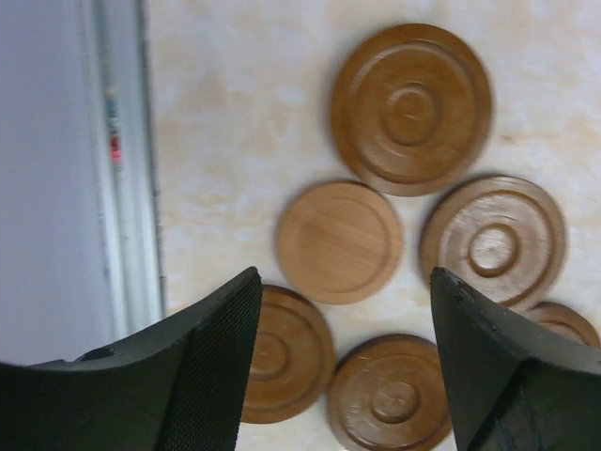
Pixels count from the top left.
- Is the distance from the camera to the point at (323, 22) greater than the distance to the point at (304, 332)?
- no
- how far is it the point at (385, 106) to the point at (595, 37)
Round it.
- Looks like 6 inches.
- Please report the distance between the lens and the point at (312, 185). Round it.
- I'd estimate 11 inches.
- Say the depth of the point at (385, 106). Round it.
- It's 10 inches away.
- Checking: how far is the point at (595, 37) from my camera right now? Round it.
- The camera is 10 inches from the point at (595, 37).
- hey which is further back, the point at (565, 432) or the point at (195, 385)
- That's the point at (195, 385).
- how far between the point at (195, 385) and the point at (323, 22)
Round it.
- About 9 inches, straight-line.
